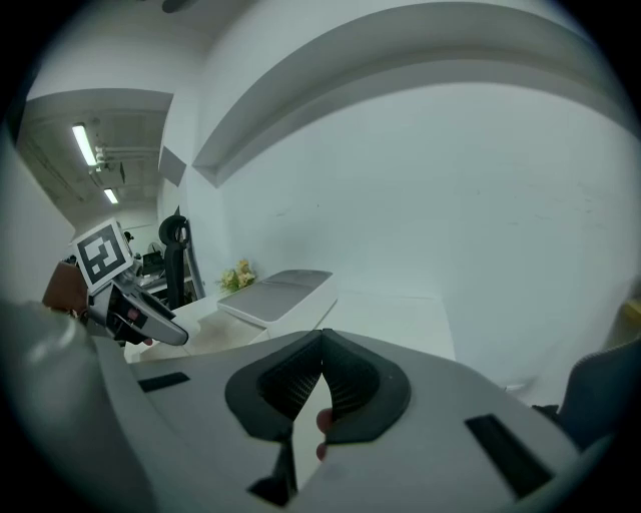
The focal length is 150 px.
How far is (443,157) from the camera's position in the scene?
25.9 centimetres

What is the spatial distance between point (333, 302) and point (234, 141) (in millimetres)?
873

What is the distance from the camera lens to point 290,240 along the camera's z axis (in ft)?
1.839

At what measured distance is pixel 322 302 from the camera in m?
0.344

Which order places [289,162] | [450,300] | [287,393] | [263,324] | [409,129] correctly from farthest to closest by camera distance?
[289,162] > [450,300] > [409,129] > [263,324] > [287,393]

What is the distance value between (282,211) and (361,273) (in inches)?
14.17

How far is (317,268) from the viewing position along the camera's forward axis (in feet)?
1.699

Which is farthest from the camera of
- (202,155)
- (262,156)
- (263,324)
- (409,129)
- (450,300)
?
(202,155)

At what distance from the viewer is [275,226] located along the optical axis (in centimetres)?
58.9

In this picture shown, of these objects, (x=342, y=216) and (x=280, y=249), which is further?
(x=280, y=249)

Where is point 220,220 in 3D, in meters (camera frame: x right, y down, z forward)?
(-0.648, -0.225, 0.852)

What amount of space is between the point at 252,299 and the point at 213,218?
2.653ft

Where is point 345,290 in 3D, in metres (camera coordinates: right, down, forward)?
(0.074, 0.109, 0.478)

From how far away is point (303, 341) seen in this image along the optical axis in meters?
0.091

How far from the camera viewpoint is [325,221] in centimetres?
46.6

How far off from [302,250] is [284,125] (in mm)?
486

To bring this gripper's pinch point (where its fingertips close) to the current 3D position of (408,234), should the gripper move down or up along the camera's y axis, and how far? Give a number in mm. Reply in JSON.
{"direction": "up", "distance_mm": 106}

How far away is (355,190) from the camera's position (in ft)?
1.291

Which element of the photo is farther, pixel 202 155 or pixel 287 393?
pixel 202 155

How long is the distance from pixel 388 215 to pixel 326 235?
0.196 m

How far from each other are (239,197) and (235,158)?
0.729 ft

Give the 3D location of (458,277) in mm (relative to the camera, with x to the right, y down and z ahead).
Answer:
(335, 52, 298)

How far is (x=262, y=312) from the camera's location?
248 millimetres

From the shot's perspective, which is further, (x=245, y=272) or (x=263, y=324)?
(x=245, y=272)

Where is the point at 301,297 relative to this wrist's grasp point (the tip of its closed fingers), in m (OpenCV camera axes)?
(-0.033, 0.029, 0.189)

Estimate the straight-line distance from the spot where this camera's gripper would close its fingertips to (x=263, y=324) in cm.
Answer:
14.9

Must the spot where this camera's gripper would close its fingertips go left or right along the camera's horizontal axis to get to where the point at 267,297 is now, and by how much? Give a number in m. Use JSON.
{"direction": "left", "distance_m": 0.110}
